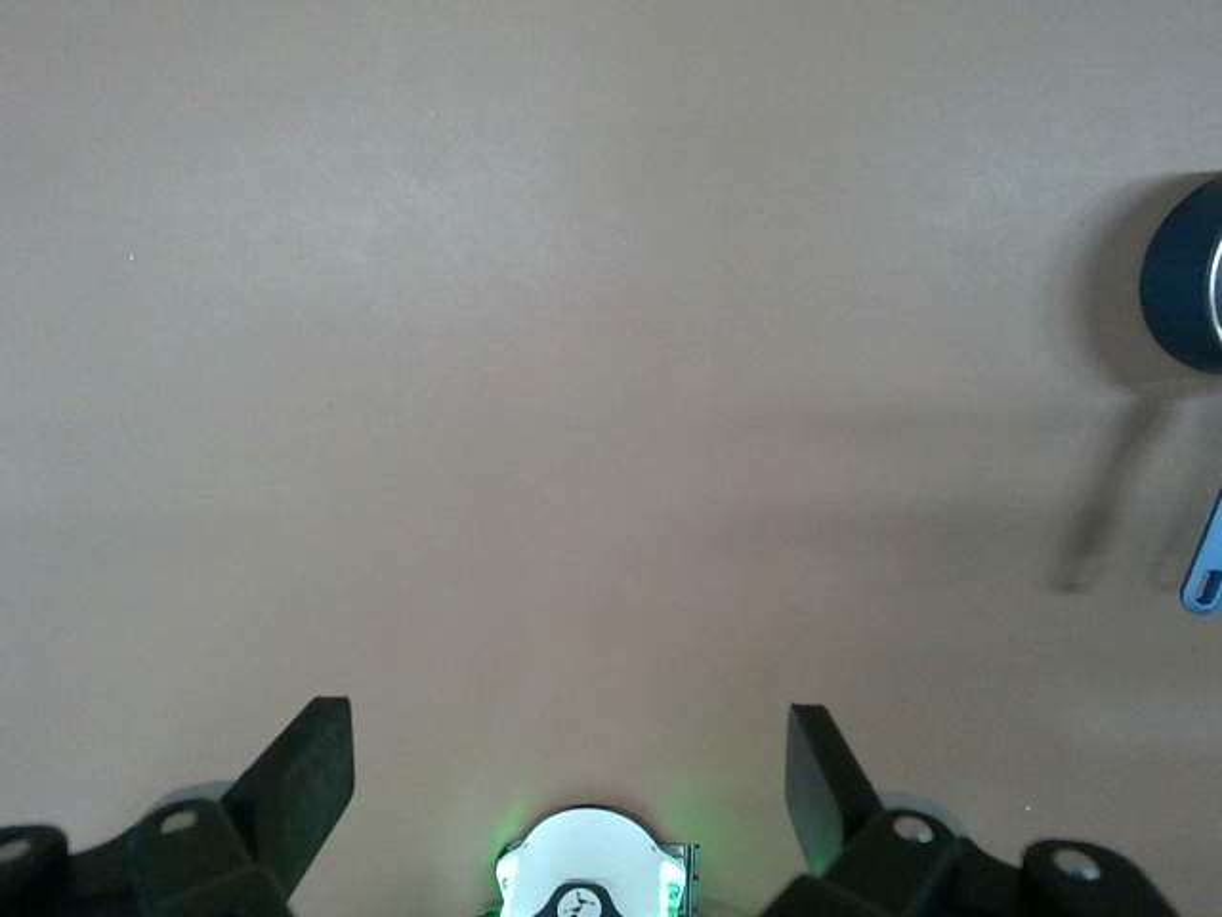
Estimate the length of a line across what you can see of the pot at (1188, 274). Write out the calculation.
Real size: about 12.3 cm
Opposite edges: (1179, 201), (1179, 362)
Size in the image = 362 - 201 = 161 px
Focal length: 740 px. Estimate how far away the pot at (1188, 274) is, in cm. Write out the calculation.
Depth = focal length * real size / size in the image = 740 * 12.3 / 161 = 56.5 cm
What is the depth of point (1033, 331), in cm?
60.5
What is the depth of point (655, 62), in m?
0.573
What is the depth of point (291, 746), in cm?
12.8
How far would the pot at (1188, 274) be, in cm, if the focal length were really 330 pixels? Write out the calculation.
Depth = focal length * real size / size in the image = 330 * 12.3 / 161 = 25.2 cm
